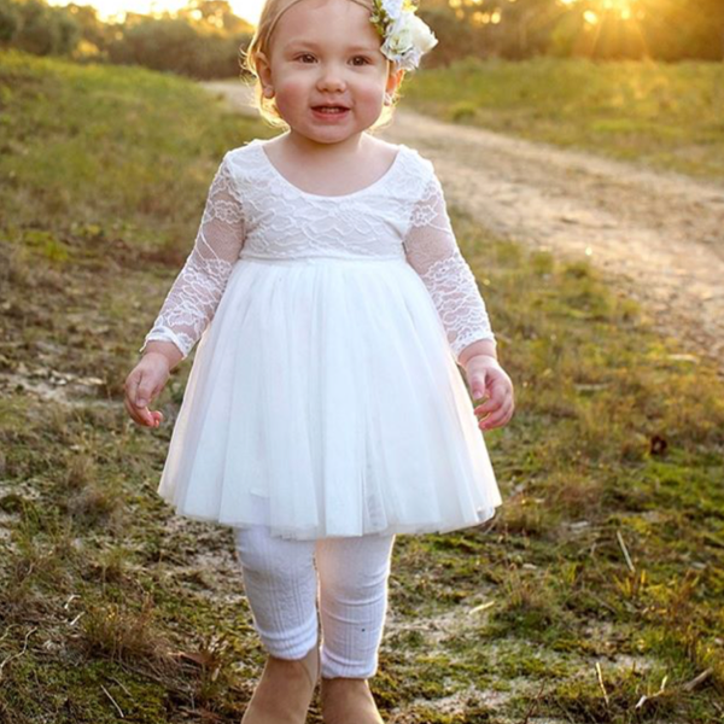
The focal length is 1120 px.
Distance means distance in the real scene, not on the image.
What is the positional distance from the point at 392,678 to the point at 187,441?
0.75m

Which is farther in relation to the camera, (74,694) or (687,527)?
(687,527)

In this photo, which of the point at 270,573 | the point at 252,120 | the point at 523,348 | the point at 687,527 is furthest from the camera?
the point at 252,120

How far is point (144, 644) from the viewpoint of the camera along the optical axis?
87.7 inches

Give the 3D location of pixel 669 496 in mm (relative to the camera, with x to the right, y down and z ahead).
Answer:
(938, 411, 3421)

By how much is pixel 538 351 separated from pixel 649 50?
76.1 ft

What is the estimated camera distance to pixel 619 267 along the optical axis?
691 centimetres

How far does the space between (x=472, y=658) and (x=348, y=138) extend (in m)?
1.18

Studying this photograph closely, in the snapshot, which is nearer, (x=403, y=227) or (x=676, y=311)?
(x=403, y=227)

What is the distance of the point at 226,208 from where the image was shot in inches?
84.9

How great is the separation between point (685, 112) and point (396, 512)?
43.8ft

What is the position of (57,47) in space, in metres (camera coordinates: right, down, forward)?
(-8.18, -8.44, 29.98)

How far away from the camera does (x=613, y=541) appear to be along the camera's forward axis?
121 inches

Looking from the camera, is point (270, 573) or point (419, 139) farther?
point (419, 139)

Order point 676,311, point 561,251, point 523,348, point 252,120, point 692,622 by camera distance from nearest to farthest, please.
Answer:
1. point 692,622
2. point 523,348
3. point 676,311
4. point 561,251
5. point 252,120

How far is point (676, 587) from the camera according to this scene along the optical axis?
2828 mm

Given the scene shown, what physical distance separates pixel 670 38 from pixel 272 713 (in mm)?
26069

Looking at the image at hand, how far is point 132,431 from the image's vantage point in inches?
136

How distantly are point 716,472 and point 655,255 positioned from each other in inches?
153

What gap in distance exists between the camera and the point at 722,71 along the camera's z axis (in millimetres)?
16872

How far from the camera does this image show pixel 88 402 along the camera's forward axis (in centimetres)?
362

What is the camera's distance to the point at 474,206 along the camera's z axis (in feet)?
28.4

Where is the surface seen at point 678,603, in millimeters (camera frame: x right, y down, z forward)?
(757, 578, 2684)
